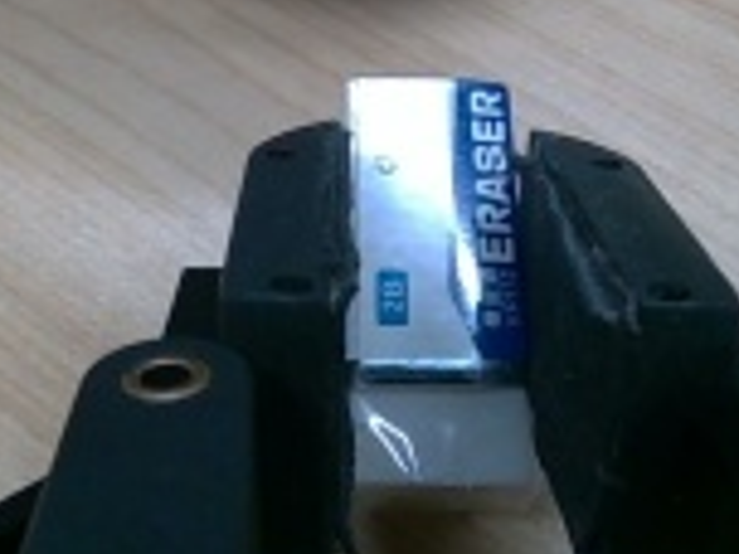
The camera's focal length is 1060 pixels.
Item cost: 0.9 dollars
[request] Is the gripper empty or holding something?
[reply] The gripper is holding something between its two jaws.
[request] Work out which of pixel (245, 478) and pixel (230, 2) is closer to the camera.
[reply] pixel (245, 478)
[request] Tell which is farther away: the eraser at pixel (439, 255) or pixel (187, 196).
[reply] pixel (187, 196)
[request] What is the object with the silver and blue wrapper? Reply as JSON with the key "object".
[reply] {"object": "eraser"}
[request] distance from the eraser at pixel (439, 255) to pixel (230, 2)? (in inches)
[reply] 2.3
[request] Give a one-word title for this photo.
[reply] Grip
[request] From the camera's viewpoint, is pixel (673, 357) closer in than pixel (469, 133)? Answer yes or no.
[reply] Yes.
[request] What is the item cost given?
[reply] 0.9 dollars
